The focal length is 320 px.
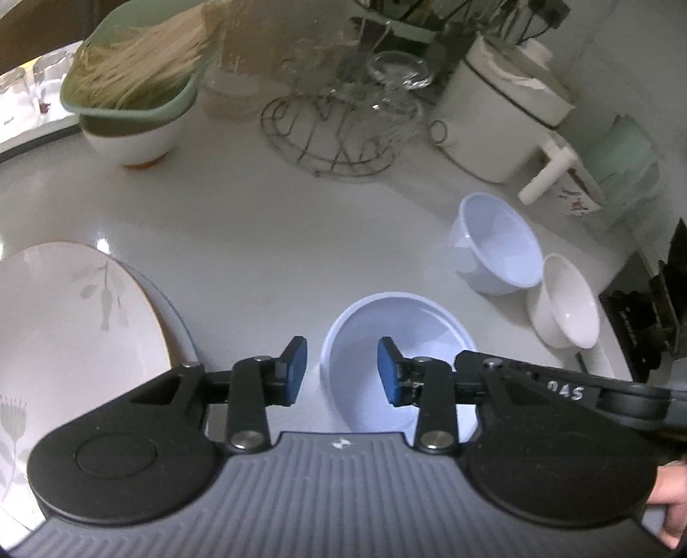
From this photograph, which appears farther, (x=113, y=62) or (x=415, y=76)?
(x=415, y=76)

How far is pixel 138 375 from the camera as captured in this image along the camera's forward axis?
171 mm

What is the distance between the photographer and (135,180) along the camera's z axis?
0.25 metres

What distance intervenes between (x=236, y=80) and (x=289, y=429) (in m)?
0.35

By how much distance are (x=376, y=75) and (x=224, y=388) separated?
0.27 m

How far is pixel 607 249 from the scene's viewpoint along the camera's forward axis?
20.60 inches

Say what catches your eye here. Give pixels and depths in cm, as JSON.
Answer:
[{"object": "white plate", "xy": [73, 343], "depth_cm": 16.1}, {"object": "white pot", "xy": [498, 116], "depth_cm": 34.1}]

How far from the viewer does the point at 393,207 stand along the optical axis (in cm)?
33.6

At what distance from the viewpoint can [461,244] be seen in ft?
0.97

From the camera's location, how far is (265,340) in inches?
8.82

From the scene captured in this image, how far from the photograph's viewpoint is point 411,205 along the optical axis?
34.8cm

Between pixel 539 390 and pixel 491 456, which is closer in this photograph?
pixel 491 456

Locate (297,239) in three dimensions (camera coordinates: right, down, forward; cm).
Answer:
(-3.9, -2.8, 27.6)

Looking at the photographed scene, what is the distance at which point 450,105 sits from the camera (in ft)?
1.28

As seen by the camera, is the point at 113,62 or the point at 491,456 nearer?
the point at 491,456

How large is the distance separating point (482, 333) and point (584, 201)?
14.17 inches

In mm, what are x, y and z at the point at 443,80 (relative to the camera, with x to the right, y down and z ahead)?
(206, -392, 551)

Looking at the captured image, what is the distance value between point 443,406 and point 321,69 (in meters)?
0.35
